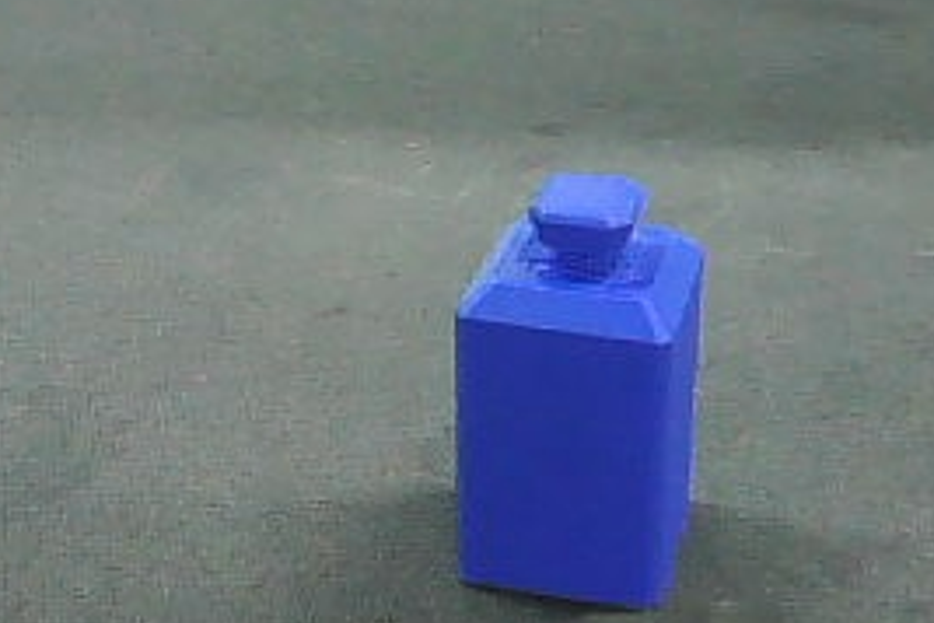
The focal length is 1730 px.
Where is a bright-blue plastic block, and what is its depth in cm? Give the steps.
Location: (578, 320)
Opposite edges: (566, 597), (584, 177)
Size in pixels = sqrt((584 - 566)^2 + (597 - 177)^2) = 420 px
Real size: about 9.1 cm
Depth = focal length * real size / size in pixels = 1730 * 9.1 / 420 = 37.5 cm
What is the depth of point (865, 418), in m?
0.452
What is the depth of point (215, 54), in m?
0.672
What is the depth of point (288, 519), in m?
0.401
